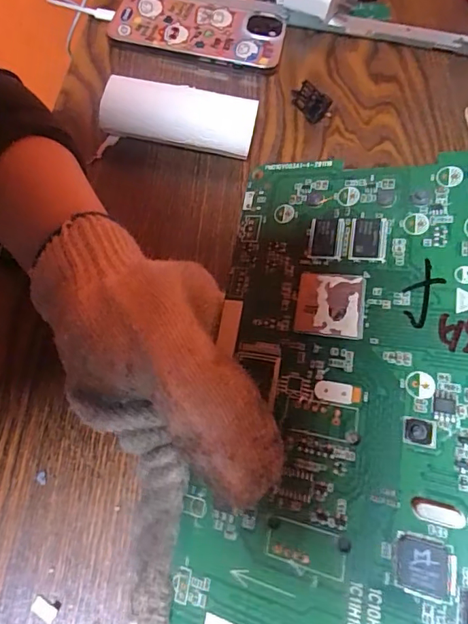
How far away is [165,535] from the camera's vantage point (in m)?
0.15

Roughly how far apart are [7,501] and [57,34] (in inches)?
22.34

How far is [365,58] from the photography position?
1.243 ft

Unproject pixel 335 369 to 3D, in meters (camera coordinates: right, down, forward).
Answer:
(0.029, 0.016, 0.143)

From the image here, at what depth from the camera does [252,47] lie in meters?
0.36

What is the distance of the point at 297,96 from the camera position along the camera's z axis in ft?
1.14

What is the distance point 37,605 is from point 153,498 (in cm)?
9.9

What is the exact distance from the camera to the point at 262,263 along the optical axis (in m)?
0.16

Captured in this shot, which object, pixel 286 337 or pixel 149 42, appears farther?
pixel 149 42

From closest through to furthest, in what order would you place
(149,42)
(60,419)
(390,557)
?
(390,557) → (60,419) → (149,42)

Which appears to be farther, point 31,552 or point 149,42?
point 149,42

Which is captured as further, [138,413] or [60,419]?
[60,419]

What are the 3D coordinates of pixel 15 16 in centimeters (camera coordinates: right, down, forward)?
(-28.9, -39.2, 55.3)

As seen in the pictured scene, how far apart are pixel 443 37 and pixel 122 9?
0.896ft

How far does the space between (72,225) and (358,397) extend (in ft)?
0.44

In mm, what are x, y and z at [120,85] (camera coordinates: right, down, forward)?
(-79, -157, 301)

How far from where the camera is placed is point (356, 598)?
0.419ft

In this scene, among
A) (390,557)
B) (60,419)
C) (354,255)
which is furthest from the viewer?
(60,419)

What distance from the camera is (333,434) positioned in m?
0.14

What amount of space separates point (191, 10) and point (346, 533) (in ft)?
1.32

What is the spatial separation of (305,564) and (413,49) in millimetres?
411

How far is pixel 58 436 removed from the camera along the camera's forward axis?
0.781 feet

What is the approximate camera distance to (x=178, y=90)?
0.30 m
